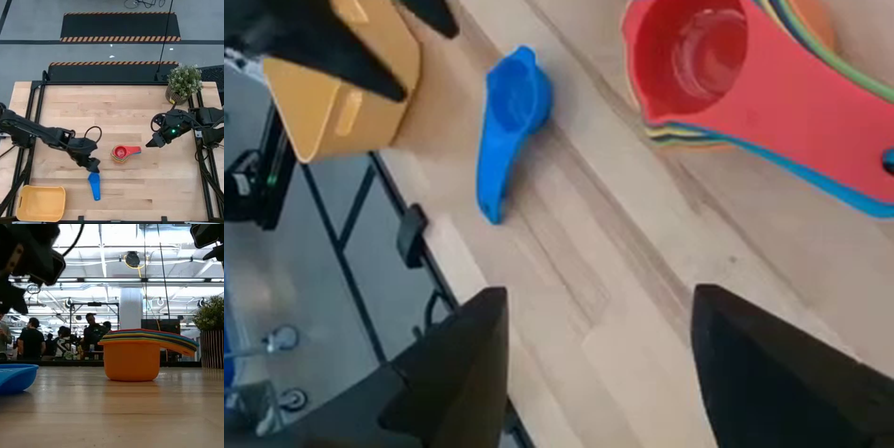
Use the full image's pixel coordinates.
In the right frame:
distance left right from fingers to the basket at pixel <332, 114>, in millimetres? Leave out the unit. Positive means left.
177
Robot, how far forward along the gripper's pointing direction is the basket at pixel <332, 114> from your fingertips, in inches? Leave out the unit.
15.4
